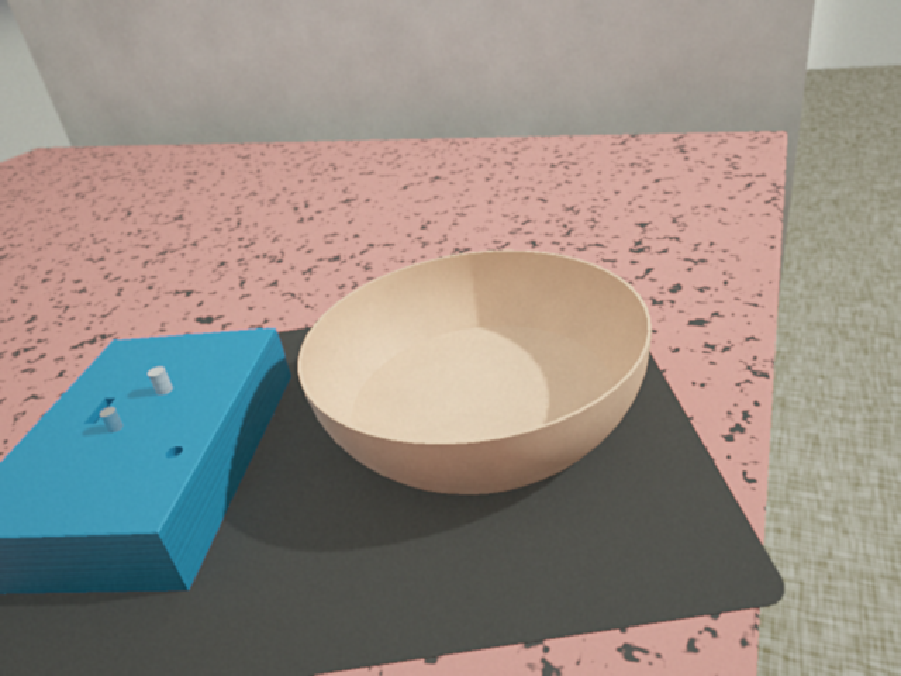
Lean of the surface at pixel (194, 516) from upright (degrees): 0°
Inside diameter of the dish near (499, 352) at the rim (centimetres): 14.0 cm
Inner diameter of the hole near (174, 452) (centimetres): 0.7 cm
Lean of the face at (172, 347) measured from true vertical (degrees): 90°
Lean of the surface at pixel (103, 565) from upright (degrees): 0°
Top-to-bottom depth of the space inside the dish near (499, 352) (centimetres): 3.5 cm
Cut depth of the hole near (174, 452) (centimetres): 0.4 cm
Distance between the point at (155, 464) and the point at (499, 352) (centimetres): 15.5 cm
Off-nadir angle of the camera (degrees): 58°
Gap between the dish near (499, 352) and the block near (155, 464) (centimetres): 2.9 cm
